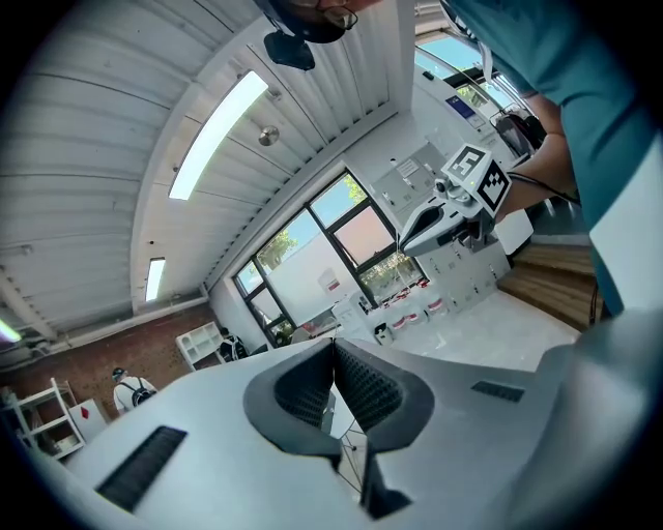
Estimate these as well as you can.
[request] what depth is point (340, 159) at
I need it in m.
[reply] 2.6
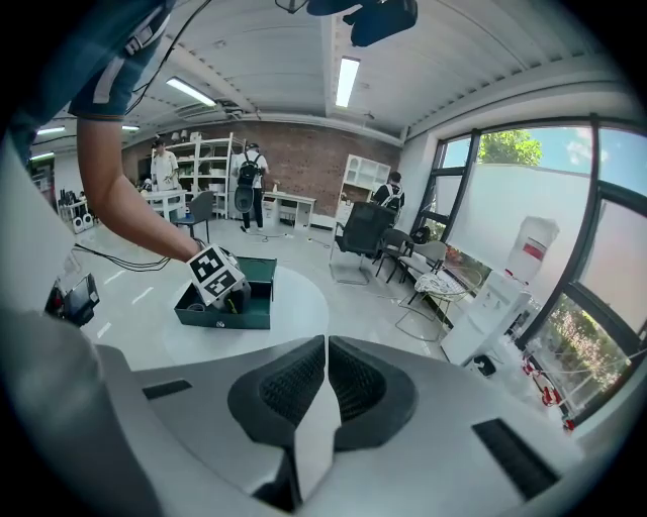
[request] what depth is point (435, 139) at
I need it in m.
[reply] 2.5
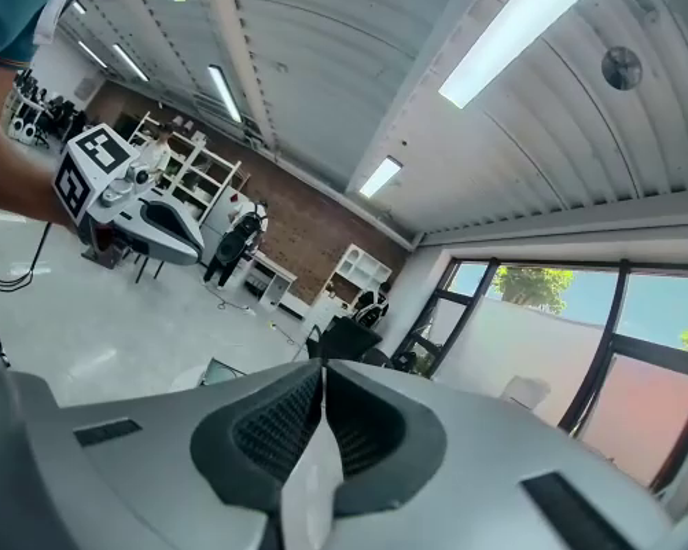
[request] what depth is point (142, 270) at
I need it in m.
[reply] 2.1
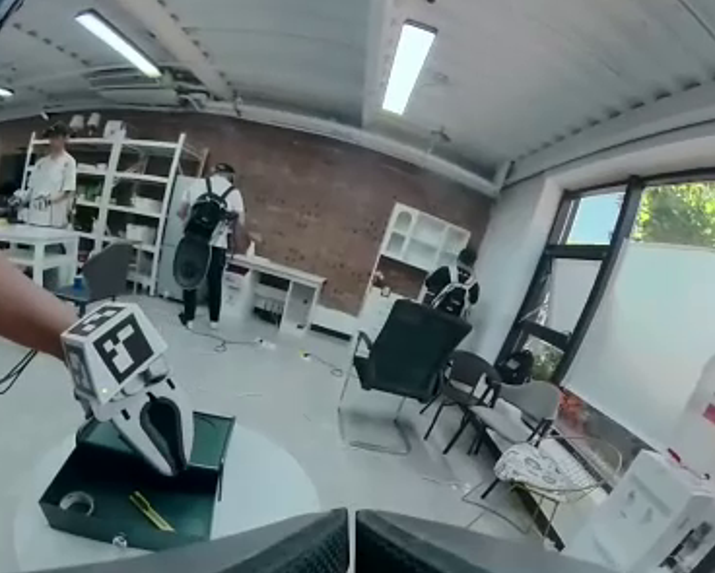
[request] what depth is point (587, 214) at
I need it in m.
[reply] 3.1
